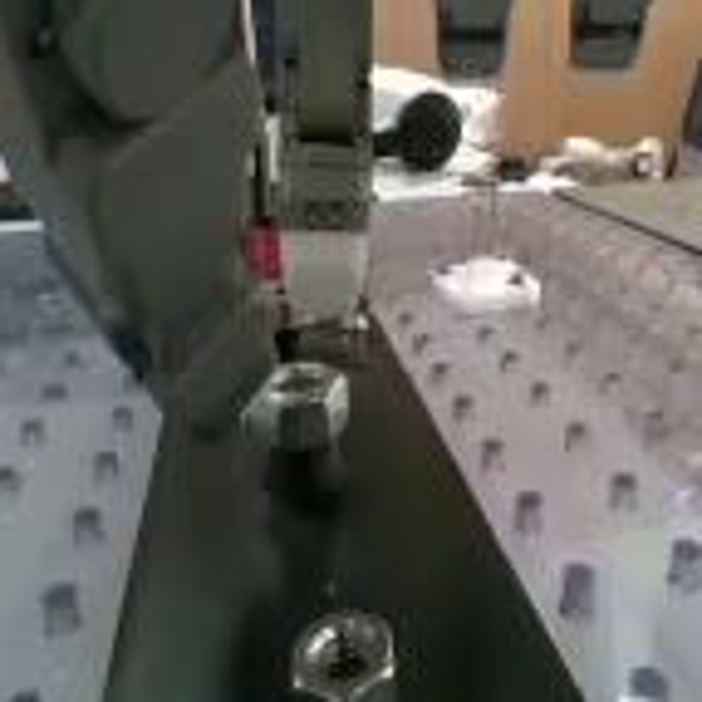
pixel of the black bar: (x=223, y=606)
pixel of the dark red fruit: No dark red fruit visible.
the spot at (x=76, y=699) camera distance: 11.9 cm.
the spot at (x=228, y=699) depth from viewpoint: 10.4 cm.
